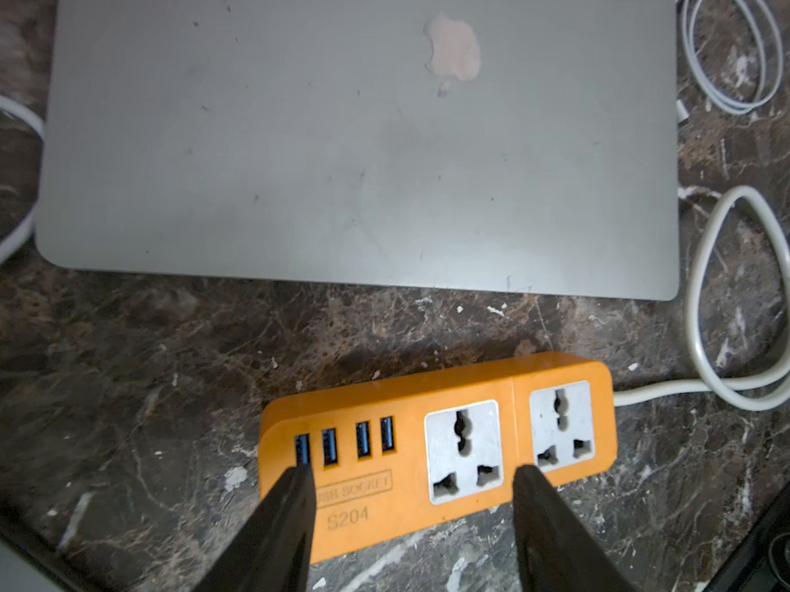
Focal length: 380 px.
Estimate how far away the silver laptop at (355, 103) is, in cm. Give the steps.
Actual size ≈ 30.2 cm
Edges: (51, 88), (675, 120)
Apparent size = √((675 − 51)² + (120 − 88)²) = 625 px
Distance = focal length × actual size ÷ apparent size = 380 × 30.2 ÷ 625 = 18.4 cm
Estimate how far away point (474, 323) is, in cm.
19.2
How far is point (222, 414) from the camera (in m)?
0.152
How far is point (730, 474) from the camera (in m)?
0.249
